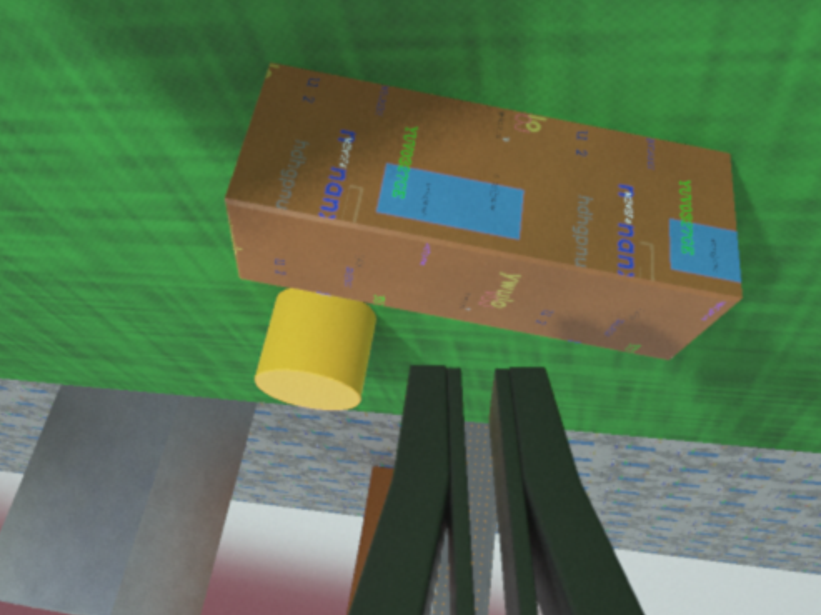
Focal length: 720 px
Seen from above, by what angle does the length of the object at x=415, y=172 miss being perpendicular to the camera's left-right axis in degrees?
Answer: 87
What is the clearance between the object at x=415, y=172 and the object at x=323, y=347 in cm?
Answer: 7.3
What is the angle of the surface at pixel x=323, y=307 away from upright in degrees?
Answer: 0
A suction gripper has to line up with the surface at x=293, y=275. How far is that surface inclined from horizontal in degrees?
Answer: 0
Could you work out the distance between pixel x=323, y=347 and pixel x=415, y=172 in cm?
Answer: 10.8
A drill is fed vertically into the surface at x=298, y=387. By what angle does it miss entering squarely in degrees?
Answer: 0
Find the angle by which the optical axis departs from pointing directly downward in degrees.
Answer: 64
